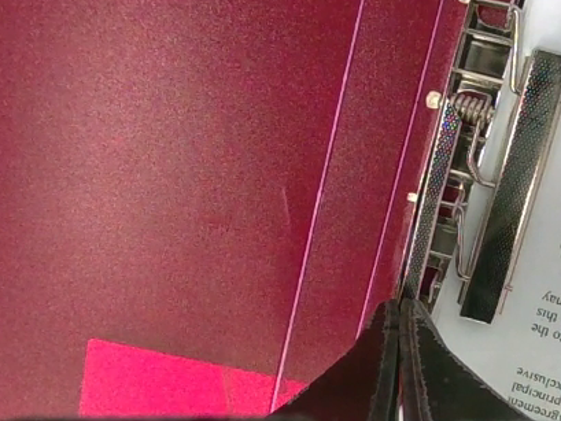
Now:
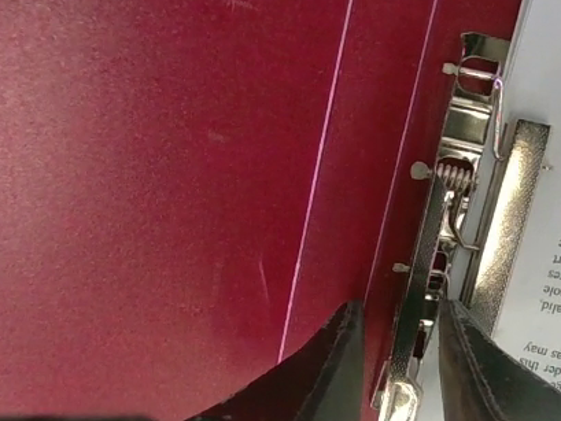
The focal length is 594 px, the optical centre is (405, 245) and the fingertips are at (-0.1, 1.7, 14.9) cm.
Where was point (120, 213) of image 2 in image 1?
[169, 135]
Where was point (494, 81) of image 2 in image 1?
[509, 11]
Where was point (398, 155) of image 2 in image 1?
[419, 85]
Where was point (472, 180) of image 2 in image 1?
[490, 113]
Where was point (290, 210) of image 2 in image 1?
[314, 135]
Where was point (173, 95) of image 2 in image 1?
[217, 21]
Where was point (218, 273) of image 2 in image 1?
[245, 194]
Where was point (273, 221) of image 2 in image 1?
[298, 146]
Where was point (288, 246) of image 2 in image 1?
[311, 170]
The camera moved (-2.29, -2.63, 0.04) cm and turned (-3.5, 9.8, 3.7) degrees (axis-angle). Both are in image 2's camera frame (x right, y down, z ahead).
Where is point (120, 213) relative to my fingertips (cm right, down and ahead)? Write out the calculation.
Same point in image 1: (169, 135)
Lens distortion: small
Without the rotation = (169, 135) rotated by (3.5, -9.8, -3.7) degrees = (28, 106)
Parallax in y = 106 − 213 = -107 px
Pixels from centre = 106 − 245 = -139 px
Depth = (focal length × move down − pixels from centre × move ahead) ÷ parallax = (594 × (-2.63) − (-139) × 0.04) ÷ (-107) = (-1562.22 − (-5.56)) ÷ (-107) = -1556.66 ÷ (-107) = 14.5 cm
Right of the camera = (x − centre x) × depth ÷ focal length = (120 − 405) × 14.5 ÷ 594 = -7.0 cm
Down from the camera = (y − centre y) × depth ÷ focal length = (213 − 245) × 14.5 ÷ 594 = -0.8 cm
From the fingertips = (right, down, depth) − fingertips = (-7.0, -0.8, 14.5) − (-0.1, 1.7, 14.9) = (-6.9, -2.5, -0.4) cm
Between the fingers? no
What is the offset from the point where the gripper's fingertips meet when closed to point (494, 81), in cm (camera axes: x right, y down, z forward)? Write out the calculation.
Same point in image 1: (509, 11)
Lens distortion: small
Without the rotation = (509, 11) rotated by (3.5, -9.8, -3.7) degrees = (391, -32)
Parallax in y = -32 − 81 = -113 px
Pixels from centre = -32 − 245 = -277 px
Depth = (focal length × move down − pixels from centre × move ahead) ÷ parallax = (594 × (-2.63) − (-277) × 0.04) ÷ (-113) = (-1562.22 − (-11.08)) ÷ (-113) = -1551.14 ÷ (-113) = 13.7 cm
Right of the camera = (x − centre x) × depth ÷ focal length = (494 − 405) × 13.7 ÷ 594 = 2.1 cm
Down from the camera = (y − centre y) × depth ÷ focal length = (81 − 245) × 13.7 ÷ 594 = -3.8 cm
From the fingertips = (right, down, depth) − fingertips = (2.1, -3.8, 13.7) − (-0.1, 1.7, 14.9) = (2.2, -5.5, -1.2) cm
Between the fingers? no
